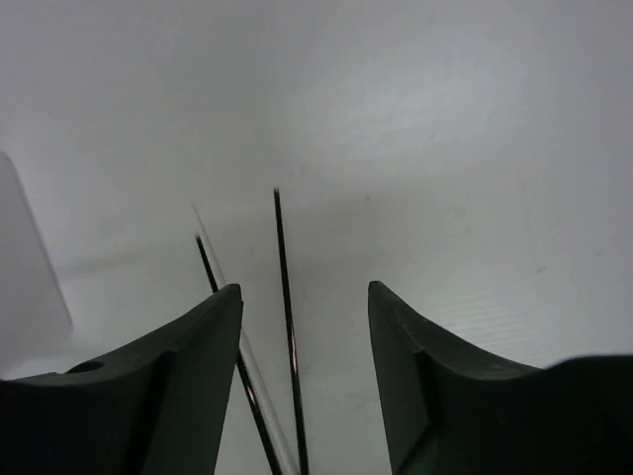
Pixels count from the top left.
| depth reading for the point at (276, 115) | 25.0 centimeters. |
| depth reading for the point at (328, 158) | 25.3 centimeters. |
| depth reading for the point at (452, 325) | 26.7 centimeters. |
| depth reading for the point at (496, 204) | 24.9 centimeters. |
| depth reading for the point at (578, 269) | 25.3 centimeters. |
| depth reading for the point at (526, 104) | 23.7 centimeters. |
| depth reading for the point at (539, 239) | 25.1 centimeters. |
